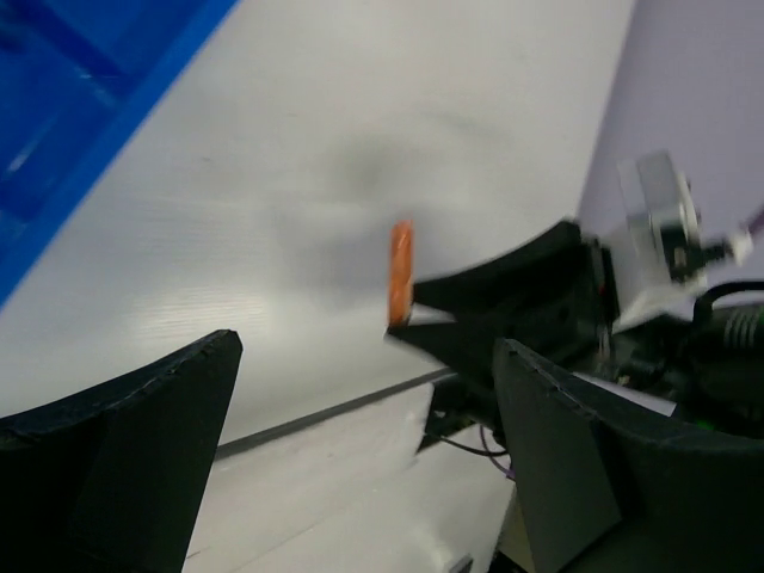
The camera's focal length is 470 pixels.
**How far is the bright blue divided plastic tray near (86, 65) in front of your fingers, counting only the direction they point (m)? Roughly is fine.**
0.16

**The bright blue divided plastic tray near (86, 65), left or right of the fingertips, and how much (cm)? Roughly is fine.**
15 left

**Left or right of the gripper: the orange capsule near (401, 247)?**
right

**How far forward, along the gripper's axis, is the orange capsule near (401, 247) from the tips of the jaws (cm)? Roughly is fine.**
11

